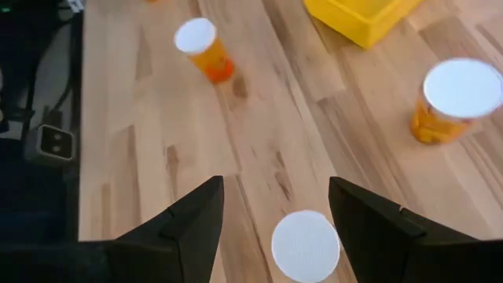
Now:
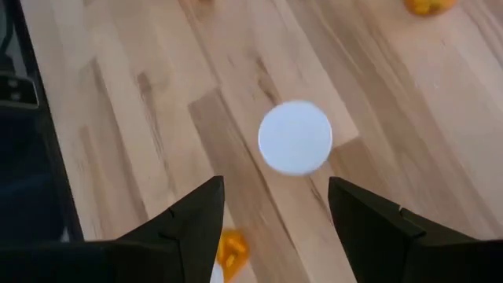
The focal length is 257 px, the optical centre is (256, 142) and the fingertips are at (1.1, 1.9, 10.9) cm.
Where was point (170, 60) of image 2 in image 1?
[199, 140]
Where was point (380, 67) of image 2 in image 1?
[387, 180]
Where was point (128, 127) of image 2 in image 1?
[148, 193]
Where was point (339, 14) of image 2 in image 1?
[354, 129]
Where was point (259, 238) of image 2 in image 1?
out of view
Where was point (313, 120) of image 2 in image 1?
[323, 235]
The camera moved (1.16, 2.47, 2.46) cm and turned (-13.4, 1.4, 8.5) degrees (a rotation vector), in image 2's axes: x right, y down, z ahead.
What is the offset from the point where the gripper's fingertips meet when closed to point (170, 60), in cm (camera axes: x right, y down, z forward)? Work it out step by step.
Match in image 1: (199, 140)
Lens distortion: small
With the camera's turn undone = (199, 140) rotated by (13.4, -1.4, -8.5) degrees = (187, 88)
Disparity in y = 88 - 60 = 28 px
Pixels from centre = 88 - 142 = -54 px
Depth = (focal length · move down - pixels from centre · move ahead) / disparity = (257 · 2.47 - (-54) · 2.46) / 28 = (634.79 - (-132.84)) / 28 = 767.63 / 28 = 27.4 cm
Right of the camera = (x - centre x) · depth / focal length = (170 - 256) · 27.4 / 257 = -9.2 cm
Down from the camera = (y - centre y) · depth / focal length = (60 - 142) · 27.4 / 257 = -8.7 cm
Offset = (right, down, depth) - fingertips = (-9.2, -8.7, 27.4) - (1.1, 1.9, 10.9) = (-10.3, -10.6, 16.5) cm
Is that point where the fingertips would close? no
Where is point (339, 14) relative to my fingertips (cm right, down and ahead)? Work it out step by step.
Match in image 1: (354, 129)
Lens distortion: small
With the camera's turn undone = (354, 129) rotated by (13.4, -1.4, -8.5) degrees = (344, 53)
Disparity in y = 53 - 14 = 39 px
Pixels from centre = 53 - 142 = -89 px
Depth = (focal length · move down - pixels from centre · move ahead) / disparity = (257 · 2.47 - (-89) · 2.46) / 39 = (634.79 - (-218.94)) / 39 = 853.73 / 39 = 21.9 cm
Right of the camera = (x - centre x) · depth / focal length = (339 - 256) · 21.9 / 257 = 7.1 cm
Down from the camera = (y - centre y) · depth / focal length = (14 - 142) · 21.9 / 257 = -10.9 cm
Offset = (right, down, depth) - fingertips = (7.1, -10.9, 21.9) - (1.1, 1.9, 10.9) = (6.0, -12.8, 11.0) cm
Is that point where the fingertips would close? no
